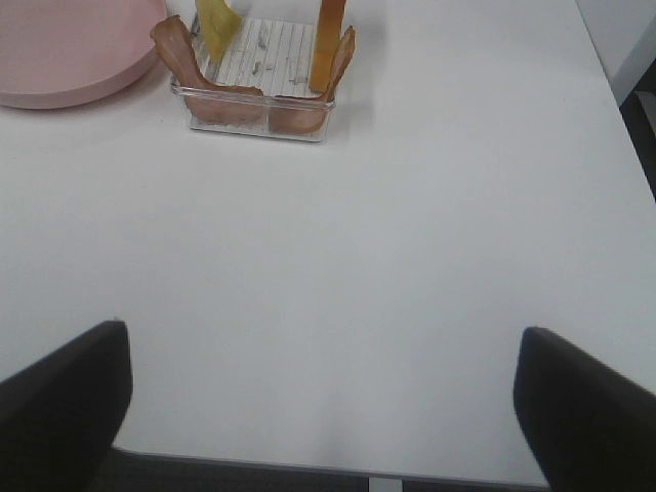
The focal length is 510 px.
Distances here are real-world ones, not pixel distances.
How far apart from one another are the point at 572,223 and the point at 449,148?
118 millimetres

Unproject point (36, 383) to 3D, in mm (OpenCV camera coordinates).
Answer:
(-48, 26, 86)

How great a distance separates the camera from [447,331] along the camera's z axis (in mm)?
353

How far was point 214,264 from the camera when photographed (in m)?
0.368

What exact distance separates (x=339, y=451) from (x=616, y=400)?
0.799 feet

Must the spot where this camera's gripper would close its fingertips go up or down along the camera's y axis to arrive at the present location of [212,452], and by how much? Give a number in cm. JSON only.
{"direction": "down", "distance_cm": 9.9}

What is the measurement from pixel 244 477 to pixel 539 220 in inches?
11.41

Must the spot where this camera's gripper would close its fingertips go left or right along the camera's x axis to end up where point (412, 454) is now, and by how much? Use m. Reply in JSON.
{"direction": "right", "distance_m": 0.050}

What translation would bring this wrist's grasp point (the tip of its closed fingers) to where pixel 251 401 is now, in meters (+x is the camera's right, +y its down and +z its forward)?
(-0.047, 0.076, 0.196)

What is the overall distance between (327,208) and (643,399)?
325 mm

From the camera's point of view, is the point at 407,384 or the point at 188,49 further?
the point at 188,49

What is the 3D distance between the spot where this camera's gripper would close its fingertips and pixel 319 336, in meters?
0.227

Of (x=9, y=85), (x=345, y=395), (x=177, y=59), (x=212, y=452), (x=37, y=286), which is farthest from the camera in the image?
(x=9, y=85)

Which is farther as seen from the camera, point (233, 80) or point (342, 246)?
point (233, 80)

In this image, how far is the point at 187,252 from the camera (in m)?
0.372

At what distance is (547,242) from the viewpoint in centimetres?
40.4

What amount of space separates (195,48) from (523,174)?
0.311 metres

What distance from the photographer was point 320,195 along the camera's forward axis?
0.412 meters

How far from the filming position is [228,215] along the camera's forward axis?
1.290 ft

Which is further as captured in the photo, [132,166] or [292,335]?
[132,166]

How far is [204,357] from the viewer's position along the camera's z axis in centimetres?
32.9

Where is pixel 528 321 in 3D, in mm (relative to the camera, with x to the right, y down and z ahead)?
(141, 66, 363)

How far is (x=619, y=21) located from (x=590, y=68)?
0.050 metres

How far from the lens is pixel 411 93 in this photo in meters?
0.490

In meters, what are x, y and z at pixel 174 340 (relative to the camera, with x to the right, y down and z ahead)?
(-0.100, 0.074, 0.334)

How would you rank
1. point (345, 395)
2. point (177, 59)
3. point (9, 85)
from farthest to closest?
point (9, 85)
point (177, 59)
point (345, 395)

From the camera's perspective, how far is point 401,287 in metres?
0.370
